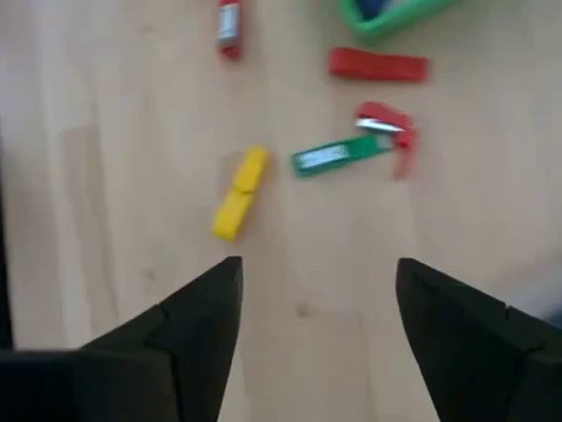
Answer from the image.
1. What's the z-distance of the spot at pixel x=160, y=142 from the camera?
30.4 cm
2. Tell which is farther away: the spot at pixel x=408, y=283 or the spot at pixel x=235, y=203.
the spot at pixel x=235, y=203
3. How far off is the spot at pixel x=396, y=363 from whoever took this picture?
27.3 cm
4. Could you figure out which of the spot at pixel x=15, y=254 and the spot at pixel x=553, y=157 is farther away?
the spot at pixel x=15, y=254
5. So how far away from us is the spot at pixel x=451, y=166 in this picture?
27.6 cm
